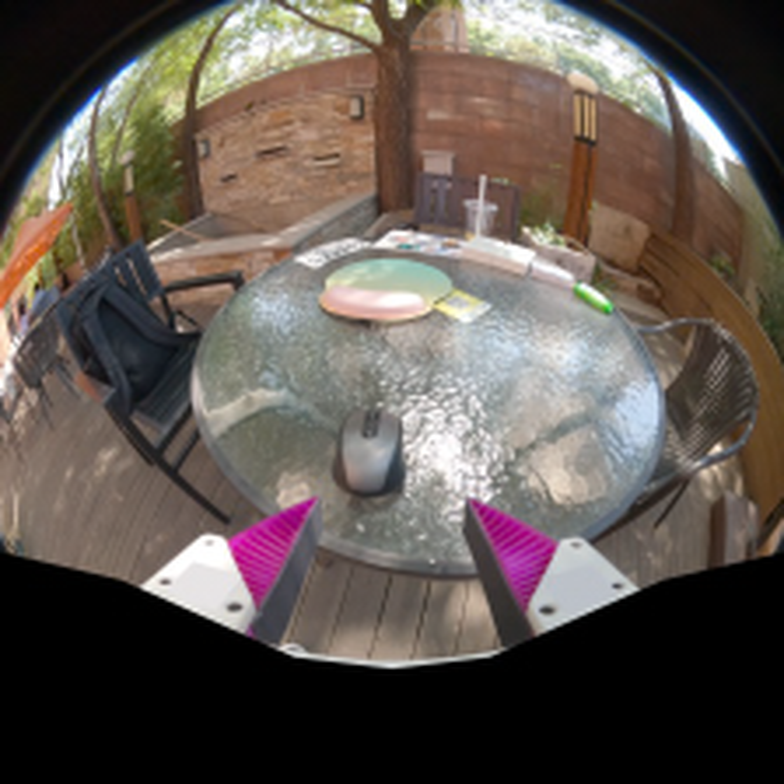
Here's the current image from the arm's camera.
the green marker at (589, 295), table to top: 1.7 centimeters
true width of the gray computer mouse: 5.5 centimeters
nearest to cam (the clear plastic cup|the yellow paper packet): the yellow paper packet
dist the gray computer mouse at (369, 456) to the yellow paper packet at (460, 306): 32.3 centimeters
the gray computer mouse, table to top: 3.3 centimeters
